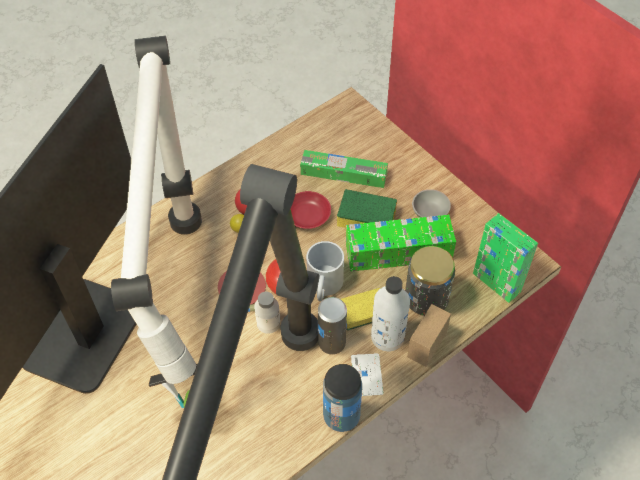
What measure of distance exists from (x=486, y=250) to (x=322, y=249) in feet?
1.06

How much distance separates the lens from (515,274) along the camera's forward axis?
163.3 cm

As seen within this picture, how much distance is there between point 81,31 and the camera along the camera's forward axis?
139.50 inches

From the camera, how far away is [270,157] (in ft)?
6.35

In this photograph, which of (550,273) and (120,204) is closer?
(120,204)

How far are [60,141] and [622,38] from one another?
0.97 meters

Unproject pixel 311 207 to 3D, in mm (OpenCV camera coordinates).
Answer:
(-18, -70, 1849)

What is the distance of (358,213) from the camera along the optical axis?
5.888ft

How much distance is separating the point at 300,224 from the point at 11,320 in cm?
64.6

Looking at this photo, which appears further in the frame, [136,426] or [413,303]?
[413,303]

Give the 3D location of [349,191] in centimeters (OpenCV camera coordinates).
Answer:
(6.3, -10.4, 182.9)

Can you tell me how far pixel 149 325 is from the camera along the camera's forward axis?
4.522 ft

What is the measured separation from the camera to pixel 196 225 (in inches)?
71.03

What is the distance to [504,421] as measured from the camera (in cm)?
254.7

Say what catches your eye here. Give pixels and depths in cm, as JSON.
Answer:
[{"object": "sponge", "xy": [364, 208], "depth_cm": 180.2}, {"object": "mug", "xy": [326, 261], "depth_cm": 175.0}]

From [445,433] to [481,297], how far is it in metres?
0.93

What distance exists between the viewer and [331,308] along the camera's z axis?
5.098 ft

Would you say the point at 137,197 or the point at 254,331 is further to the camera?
the point at 254,331
